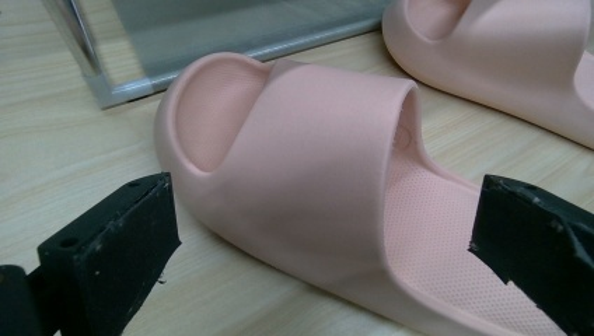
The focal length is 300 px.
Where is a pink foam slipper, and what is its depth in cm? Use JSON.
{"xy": [308, 178], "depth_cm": 13.1}
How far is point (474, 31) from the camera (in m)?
0.222
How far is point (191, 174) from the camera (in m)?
0.153
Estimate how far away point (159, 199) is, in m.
0.080
